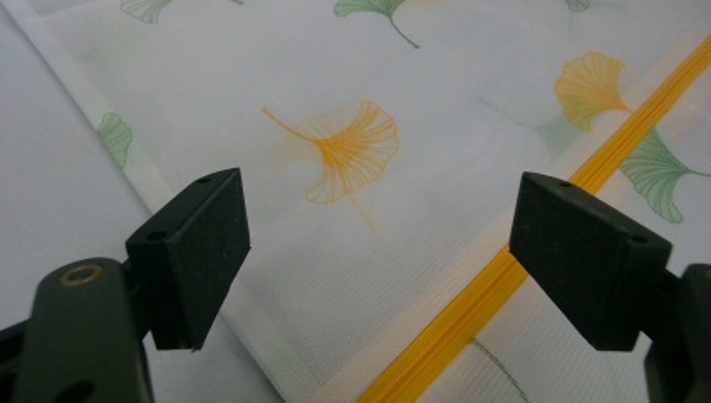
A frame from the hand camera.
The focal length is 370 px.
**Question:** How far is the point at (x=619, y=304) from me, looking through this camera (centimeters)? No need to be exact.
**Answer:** The camera is 7 cm from the point at (x=619, y=304).

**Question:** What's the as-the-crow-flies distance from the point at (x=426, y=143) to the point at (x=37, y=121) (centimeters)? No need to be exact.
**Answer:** Around 16 cm, point to point.

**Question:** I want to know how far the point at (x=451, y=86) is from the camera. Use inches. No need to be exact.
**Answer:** Roughly 7 in from the viewpoint.

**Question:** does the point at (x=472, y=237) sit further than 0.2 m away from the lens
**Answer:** no

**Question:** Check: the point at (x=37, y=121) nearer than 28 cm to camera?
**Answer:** yes

